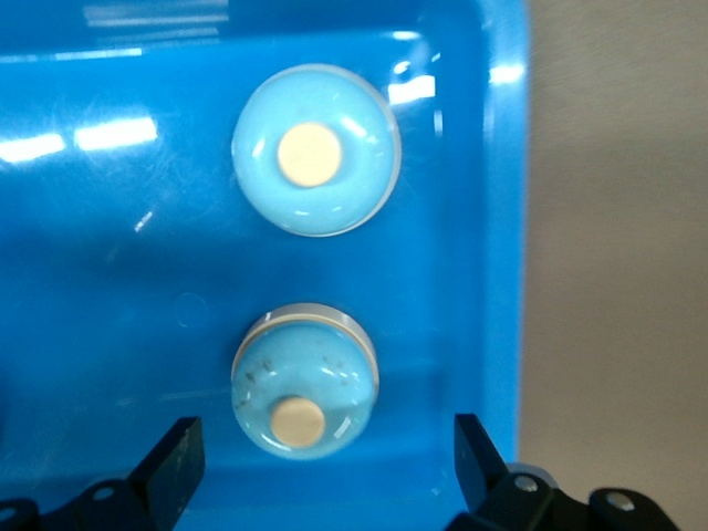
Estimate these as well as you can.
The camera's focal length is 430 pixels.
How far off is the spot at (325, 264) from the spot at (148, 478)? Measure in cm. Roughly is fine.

About 10 centimeters.

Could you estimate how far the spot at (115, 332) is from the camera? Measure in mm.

About 192 millimeters.

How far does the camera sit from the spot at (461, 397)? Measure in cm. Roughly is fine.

About 18 centimeters.

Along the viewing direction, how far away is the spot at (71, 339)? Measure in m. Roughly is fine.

About 0.19 meters.

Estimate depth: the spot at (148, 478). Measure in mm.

About 113 millimeters.

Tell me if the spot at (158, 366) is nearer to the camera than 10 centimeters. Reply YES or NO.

NO.

